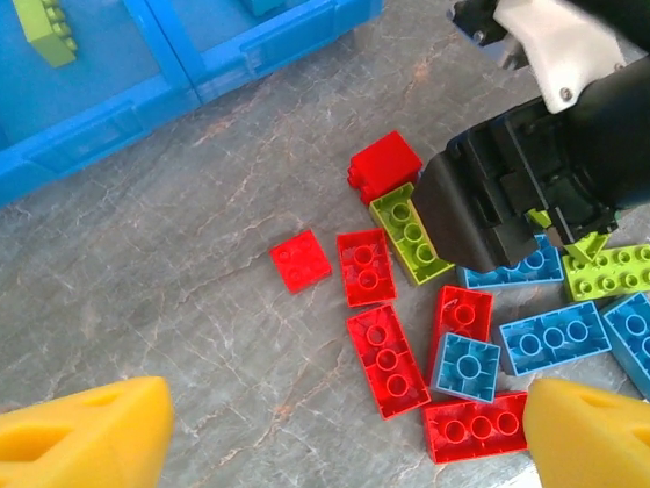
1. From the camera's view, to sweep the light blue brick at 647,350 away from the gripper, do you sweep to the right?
Yes
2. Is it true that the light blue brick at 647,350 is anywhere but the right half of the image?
No
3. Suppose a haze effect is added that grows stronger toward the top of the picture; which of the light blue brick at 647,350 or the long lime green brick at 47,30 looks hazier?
The long lime green brick
